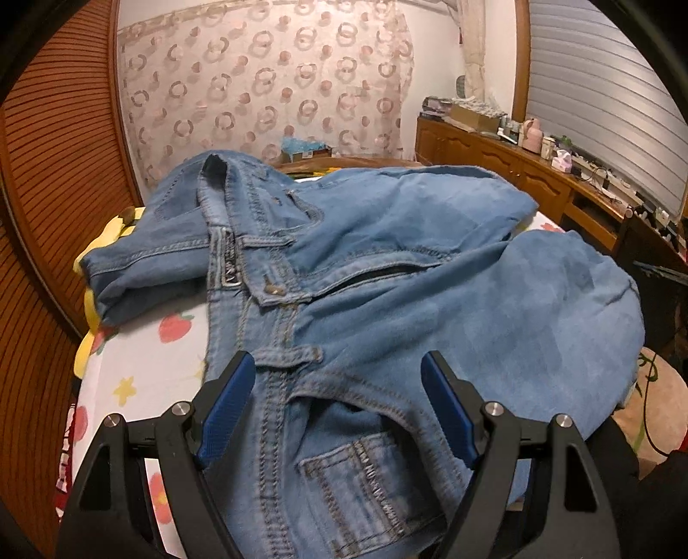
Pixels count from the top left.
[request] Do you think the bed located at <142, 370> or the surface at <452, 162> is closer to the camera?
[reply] bed located at <142, 370>
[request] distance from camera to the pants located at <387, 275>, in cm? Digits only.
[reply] 21.5
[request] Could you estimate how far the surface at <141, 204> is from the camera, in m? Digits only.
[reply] 0.959
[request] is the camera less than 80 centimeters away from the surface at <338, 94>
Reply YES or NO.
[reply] NO
